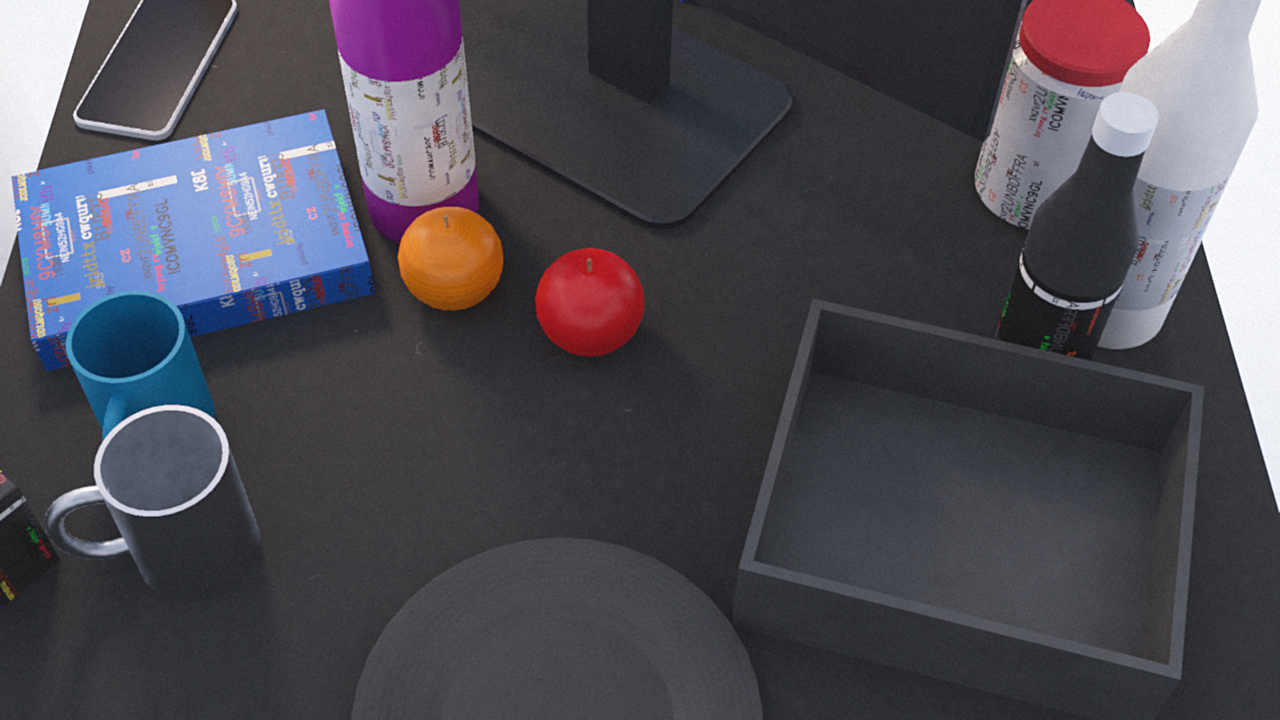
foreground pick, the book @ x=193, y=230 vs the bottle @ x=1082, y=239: The bottle
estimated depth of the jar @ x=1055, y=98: 97.1 cm
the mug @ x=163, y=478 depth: 90.4 cm
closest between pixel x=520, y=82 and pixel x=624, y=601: Pixel x=624, y=601
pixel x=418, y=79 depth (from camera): 93.7 cm
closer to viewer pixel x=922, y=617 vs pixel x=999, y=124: Pixel x=922, y=617
